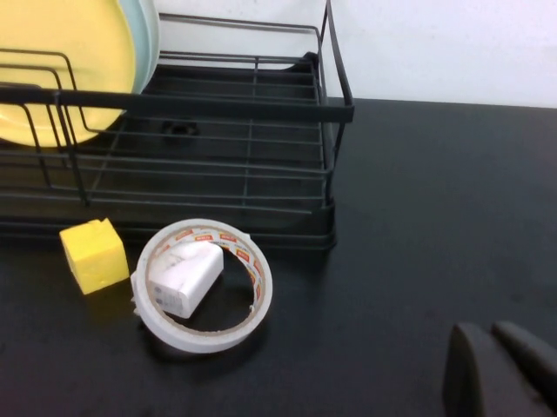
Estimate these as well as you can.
**Would you say pixel (414,188) sits under 1000 millimetres away from the camera?**
Yes.

**I want the one farther from the camera, pixel (208,379) or pixel (510,84).**
Pixel (510,84).

**How far is pixel (413,76) from where the picture was taken? A rough figure will do. Say it as you would aloud.**
Six hundred seventy-five millimetres.

**How far into the scene is pixel (150,255), counting from the camera? A rough figure will do. Say it as you would aloud.**
Three hundred sixty-seven millimetres.

